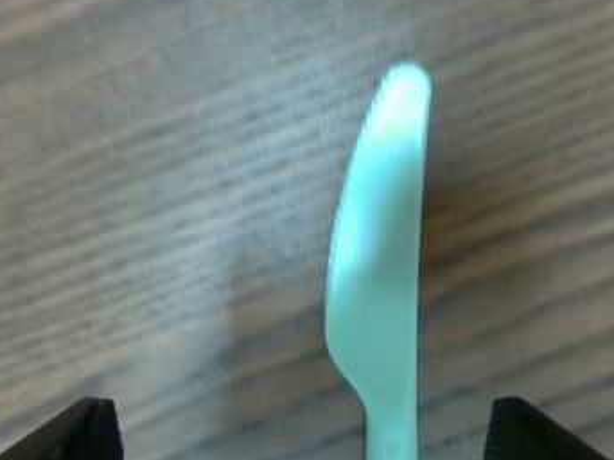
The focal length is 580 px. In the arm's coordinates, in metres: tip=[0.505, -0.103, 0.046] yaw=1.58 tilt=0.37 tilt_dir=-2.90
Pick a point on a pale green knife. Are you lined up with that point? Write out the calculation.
Pale green knife: pixel (374, 259)
Spot straight below the gripper: (312, 337)
Offset right in the picture ≈ 0.014 m
Offset up in the picture ≈ 0.020 m
Picture right, in the arm's axes = (cos(yaw), sin(yaw)) = (cos(1.58), sin(1.58)) = (-0.009, 1.000)
Picture up, in the arm's axes = (-sin(yaw), cos(yaw)) = (-1.000, -0.009)
Move = offset right · picture right + offset up · picture up = 0.014 · (-0.009, 1.000) + 0.020 · (-1.000, -0.009) = (-0.020, 0.014) m
Target = tip + move = (0.505, -0.103) + (-0.020, 0.014) = (0.485, -0.089) m
Length of the move = √((-0.020)² + 0.014²) = 0.024 m
Lined up (within 0.02 m)? 0.024 ≥ 0.02, so no
